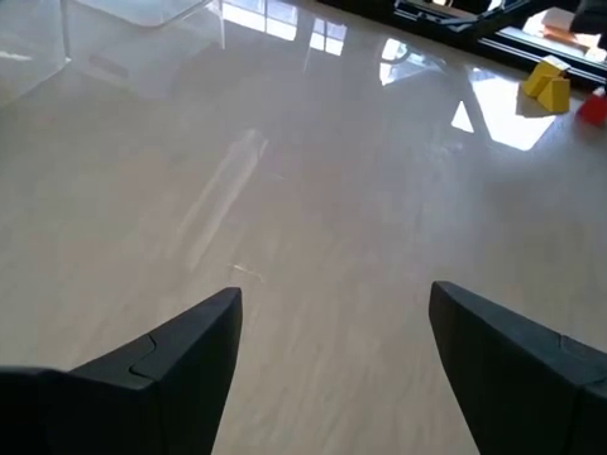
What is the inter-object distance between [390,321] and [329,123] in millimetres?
207

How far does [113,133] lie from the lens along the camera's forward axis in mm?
316

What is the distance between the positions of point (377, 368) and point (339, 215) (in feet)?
0.39

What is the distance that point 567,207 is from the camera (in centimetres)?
38.3

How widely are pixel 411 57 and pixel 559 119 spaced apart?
19.1 centimetres

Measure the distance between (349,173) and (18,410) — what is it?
1.064 ft

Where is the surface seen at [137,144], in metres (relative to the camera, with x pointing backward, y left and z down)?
(-0.313, 0.130, -0.064)

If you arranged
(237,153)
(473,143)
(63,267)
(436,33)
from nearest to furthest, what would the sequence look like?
(63,267)
(237,153)
(473,143)
(436,33)

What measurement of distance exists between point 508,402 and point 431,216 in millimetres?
271

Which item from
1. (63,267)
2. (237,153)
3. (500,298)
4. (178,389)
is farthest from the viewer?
(237,153)

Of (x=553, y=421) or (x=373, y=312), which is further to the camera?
(x=373, y=312)

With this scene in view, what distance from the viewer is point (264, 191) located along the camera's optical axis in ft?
1.02

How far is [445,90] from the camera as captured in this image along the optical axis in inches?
19.07

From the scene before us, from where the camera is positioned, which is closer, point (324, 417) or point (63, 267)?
point (324, 417)

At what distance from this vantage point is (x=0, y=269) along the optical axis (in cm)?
22.2

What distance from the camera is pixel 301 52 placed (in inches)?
18.54

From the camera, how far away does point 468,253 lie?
1.035 ft

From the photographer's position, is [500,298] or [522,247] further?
[522,247]

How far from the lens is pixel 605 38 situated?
1.474 ft

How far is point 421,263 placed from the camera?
29.8cm

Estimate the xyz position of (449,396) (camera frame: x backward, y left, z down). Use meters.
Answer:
(-0.235, -0.083, 0.096)

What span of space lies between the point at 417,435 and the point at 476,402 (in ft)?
0.50

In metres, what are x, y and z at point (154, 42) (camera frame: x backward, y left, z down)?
(-0.418, 0.155, -0.192)
